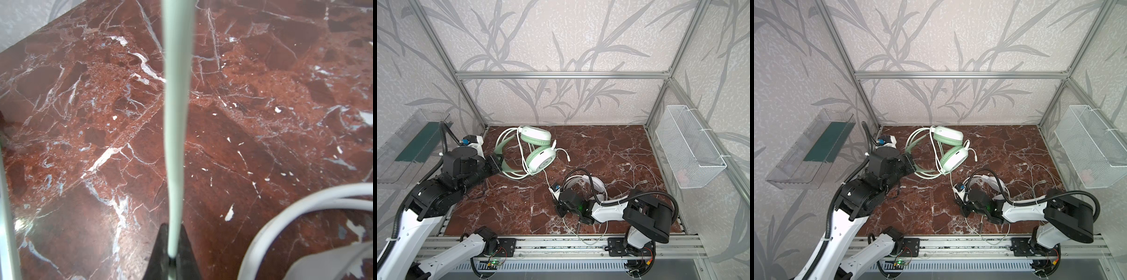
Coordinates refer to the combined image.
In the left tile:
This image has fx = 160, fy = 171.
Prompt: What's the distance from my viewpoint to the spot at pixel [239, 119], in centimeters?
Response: 17.8

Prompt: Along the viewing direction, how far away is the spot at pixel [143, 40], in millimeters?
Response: 262

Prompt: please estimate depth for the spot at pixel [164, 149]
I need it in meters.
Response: 0.171

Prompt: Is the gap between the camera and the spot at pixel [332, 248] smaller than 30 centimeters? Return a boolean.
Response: True

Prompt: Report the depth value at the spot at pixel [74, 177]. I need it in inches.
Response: 6.5

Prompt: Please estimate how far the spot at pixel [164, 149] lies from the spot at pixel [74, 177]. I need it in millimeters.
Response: 106

